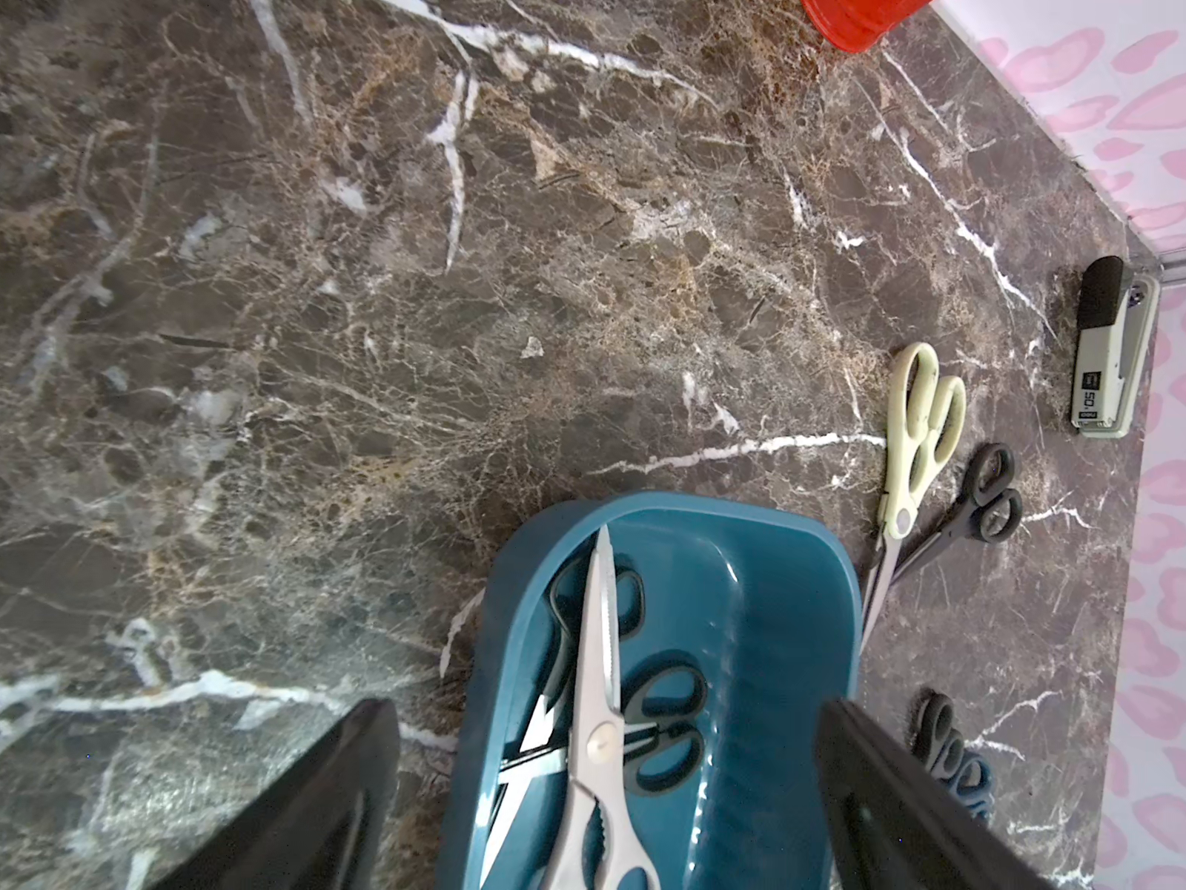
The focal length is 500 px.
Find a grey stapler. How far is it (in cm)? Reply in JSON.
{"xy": [1117, 310], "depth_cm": 44.6}
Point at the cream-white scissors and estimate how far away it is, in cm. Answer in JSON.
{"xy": [924, 409], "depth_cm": 33.2}
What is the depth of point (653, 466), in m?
0.242
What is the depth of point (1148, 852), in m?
0.580
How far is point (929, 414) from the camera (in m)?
0.345
